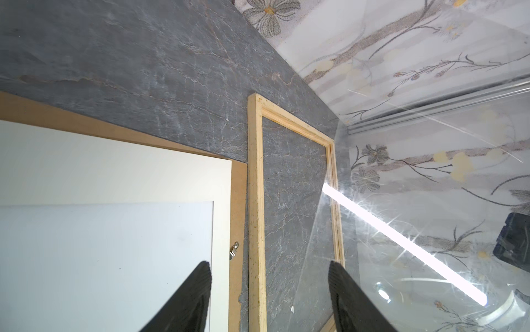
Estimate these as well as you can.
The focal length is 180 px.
- Which direction, up or down in its own view, must the hand go to point right at the brown backing board at (87,127)?
- Up.
- Measure how far the metal clip is from the gripper's fingertips. Round it.
- 7 in.
- How far ahead of the fingertips is the brown backing board at (87,127), measured along the gripper's pointing direction? Round it.
- 3 in.
